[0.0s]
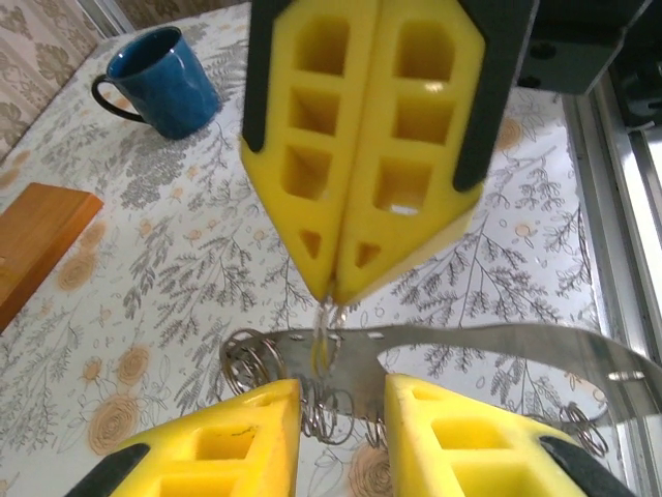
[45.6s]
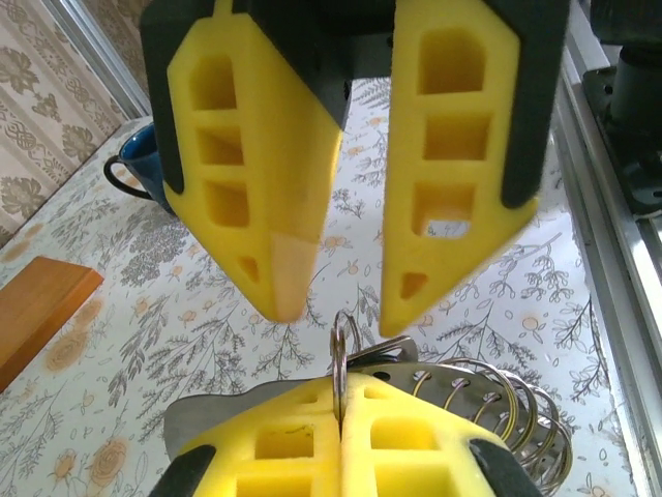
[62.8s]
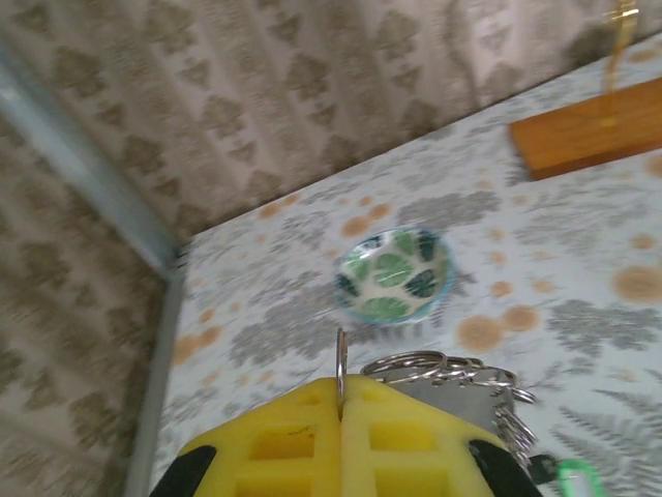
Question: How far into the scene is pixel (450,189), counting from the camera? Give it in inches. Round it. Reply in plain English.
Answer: Roughly 21 inches from the viewpoint.

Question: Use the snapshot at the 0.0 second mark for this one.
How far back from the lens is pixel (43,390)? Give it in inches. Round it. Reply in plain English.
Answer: It's roughly 12 inches from the lens.

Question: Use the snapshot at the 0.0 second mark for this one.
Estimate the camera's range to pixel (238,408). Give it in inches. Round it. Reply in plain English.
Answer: It's about 3 inches away.

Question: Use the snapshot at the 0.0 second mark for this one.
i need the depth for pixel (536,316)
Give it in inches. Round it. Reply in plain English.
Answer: It's about 9 inches away.

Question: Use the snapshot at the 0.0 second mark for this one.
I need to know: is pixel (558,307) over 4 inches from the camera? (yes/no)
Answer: yes

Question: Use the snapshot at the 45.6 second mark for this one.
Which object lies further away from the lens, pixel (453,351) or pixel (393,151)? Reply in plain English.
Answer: Pixel (453,351) lies farther out.

